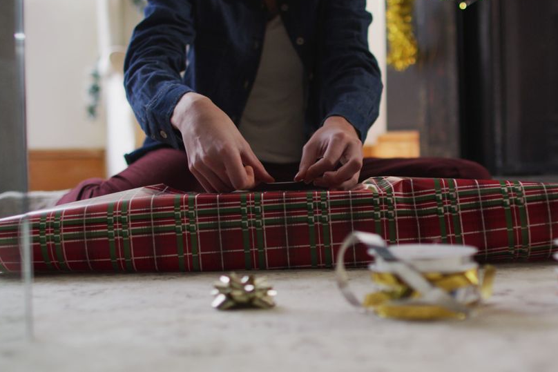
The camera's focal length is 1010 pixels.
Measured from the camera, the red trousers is 5.3ft away.
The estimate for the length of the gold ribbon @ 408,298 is 0.4ft.
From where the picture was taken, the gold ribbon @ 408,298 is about 3.4ft away.
